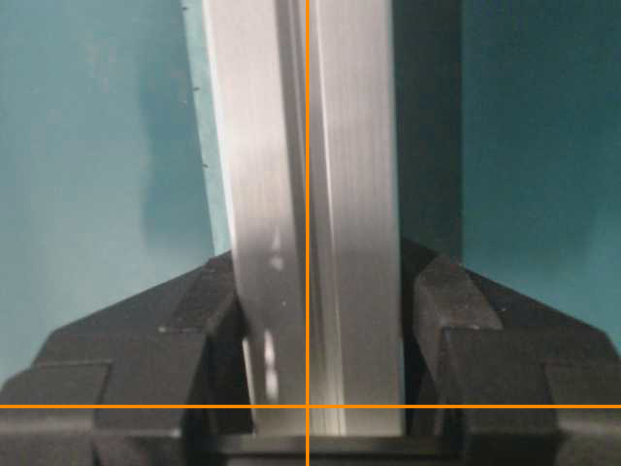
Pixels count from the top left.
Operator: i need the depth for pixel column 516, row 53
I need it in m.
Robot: Approximately 0.154 m
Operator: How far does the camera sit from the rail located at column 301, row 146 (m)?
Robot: Approximately 0.107 m
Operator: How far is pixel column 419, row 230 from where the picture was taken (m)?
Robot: Approximately 0.170 m
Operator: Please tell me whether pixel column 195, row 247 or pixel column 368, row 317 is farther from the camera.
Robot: Pixel column 195, row 247
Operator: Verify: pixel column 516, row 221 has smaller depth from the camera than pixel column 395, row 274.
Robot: No
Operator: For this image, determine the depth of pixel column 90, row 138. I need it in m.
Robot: Approximately 0.165 m
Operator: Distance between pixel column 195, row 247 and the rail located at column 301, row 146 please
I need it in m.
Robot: Approximately 0.083 m
